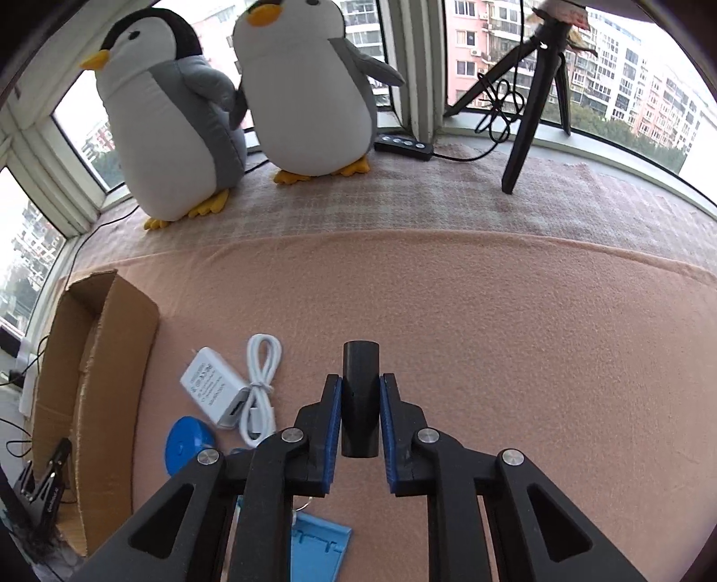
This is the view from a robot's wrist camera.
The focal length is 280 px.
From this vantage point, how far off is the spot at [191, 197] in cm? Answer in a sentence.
Its depth is about 25.9 cm.
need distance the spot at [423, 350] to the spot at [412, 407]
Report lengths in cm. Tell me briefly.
Just about 7.6 cm.
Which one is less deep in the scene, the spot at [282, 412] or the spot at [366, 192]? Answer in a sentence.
The spot at [282, 412] sits closer.
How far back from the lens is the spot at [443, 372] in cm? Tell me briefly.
Around 16.1 cm.
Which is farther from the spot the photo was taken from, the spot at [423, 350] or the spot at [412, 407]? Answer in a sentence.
My answer is the spot at [423, 350].
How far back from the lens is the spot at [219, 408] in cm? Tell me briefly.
14.7 cm from the camera.
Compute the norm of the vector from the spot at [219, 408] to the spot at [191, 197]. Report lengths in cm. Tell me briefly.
roughly 24.7 cm
